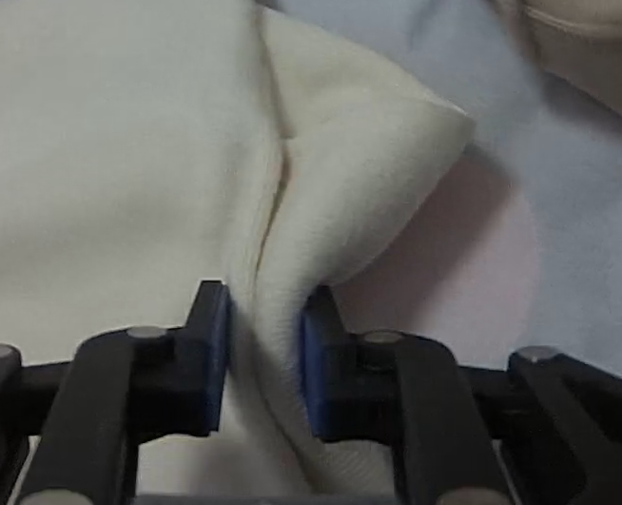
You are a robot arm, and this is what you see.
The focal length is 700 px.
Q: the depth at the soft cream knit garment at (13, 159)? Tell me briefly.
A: Approximately 7.9 inches.
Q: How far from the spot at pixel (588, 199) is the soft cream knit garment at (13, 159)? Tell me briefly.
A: 6.5 inches or so.
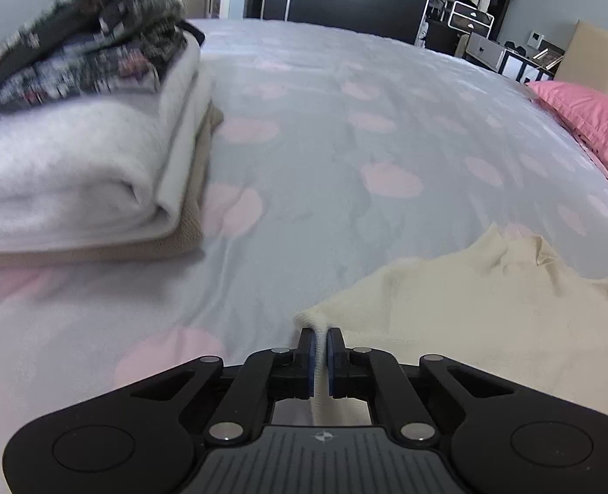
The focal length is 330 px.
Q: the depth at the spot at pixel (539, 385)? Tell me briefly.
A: Approximately 7.4 inches.
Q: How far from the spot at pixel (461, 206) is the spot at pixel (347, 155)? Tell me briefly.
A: 5.6 inches or so.
